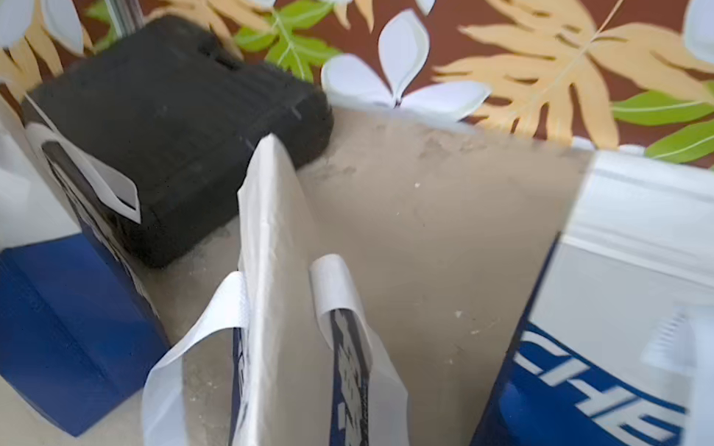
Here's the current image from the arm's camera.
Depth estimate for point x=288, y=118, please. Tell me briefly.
From where the picture was taken, point x=288, y=118 is about 563mm away.

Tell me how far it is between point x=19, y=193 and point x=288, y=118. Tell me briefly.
Point x=19, y=193 and point x=288, y=118 sit about 333mm from each other.

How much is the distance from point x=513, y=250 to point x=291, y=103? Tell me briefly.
The straight-line distance between point x=513, y=250 and point x=291, y=103 is 272mm.

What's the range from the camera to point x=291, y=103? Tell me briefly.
Point x=291, y=103 appears at a camera distance of 572mm.

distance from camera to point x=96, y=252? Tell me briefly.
In camera coordinates, point x=96, y=252 has a depth of 321mm.

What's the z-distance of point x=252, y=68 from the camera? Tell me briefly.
From the viewpoint of this photo, point x=252, y=68 is 622mm away.

